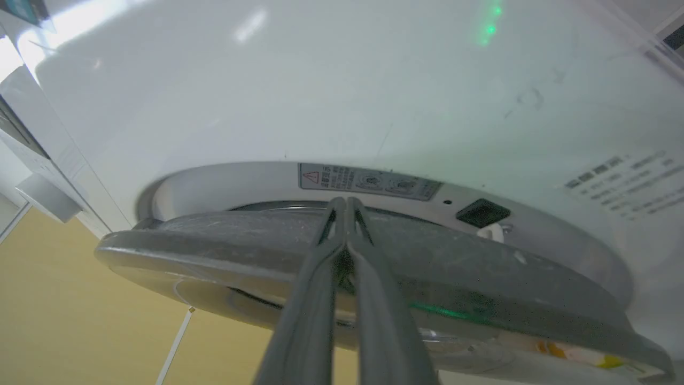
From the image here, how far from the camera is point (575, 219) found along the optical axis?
11.7 centimetres

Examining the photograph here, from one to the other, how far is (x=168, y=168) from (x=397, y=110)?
0.13 meters

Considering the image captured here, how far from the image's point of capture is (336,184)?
158 mm

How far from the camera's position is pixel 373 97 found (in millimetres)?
84

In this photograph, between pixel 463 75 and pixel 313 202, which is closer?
pixel 463 75

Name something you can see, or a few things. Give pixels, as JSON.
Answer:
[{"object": "washing machine door", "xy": [454, 267]}]

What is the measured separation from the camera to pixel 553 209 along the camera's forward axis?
4.51 inches

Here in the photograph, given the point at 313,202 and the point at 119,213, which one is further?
the point at 119,213

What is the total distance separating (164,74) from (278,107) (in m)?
0.04

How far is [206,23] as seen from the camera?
7.4 centimetres

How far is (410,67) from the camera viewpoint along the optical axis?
0.243 ft

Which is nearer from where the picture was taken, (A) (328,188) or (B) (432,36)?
(B) (432,36)

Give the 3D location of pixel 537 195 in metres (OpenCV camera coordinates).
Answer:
(0.082, 0.003, 0.109)

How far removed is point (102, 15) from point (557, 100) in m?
0.14

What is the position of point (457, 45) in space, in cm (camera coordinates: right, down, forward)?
(3.0, -3.7, 6.7)

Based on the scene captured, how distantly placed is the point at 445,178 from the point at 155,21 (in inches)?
4.50

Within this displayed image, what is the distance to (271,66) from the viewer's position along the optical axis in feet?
0.27

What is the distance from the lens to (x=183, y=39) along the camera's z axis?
79 millimetres
